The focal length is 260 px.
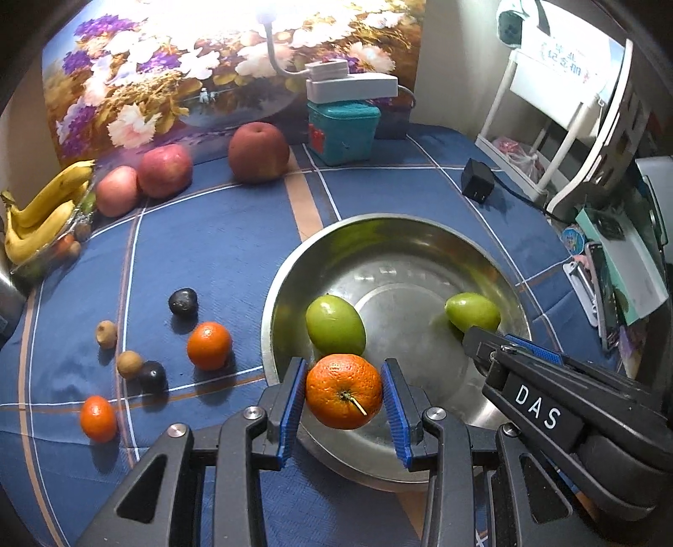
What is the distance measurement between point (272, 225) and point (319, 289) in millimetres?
93

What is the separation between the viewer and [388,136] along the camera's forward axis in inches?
15.08

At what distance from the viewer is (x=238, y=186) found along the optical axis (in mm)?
282

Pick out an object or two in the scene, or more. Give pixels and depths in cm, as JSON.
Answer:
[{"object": "steel bowl", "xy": [286, 278], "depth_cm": 19.1}, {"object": "orange", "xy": [344, 391], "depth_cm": 10.4}]

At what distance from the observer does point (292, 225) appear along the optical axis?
25.8 centimetres

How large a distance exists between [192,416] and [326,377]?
133mm

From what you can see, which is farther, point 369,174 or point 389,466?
point 369,174

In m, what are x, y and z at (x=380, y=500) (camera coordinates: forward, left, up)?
(0.145, -0.029, -0.151)

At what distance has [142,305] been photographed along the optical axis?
0.196m

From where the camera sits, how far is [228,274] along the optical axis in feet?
0.729

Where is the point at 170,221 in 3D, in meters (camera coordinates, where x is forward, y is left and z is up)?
(0.246, 0.199, 0.087)

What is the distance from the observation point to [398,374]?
0.338 feet

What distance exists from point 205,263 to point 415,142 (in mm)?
402

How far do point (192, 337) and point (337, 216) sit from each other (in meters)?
0.190

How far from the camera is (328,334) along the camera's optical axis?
173mm

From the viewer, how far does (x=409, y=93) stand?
29.9 cm

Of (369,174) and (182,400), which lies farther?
(369,174)

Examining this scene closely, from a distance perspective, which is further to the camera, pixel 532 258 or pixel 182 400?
pixel 532 258
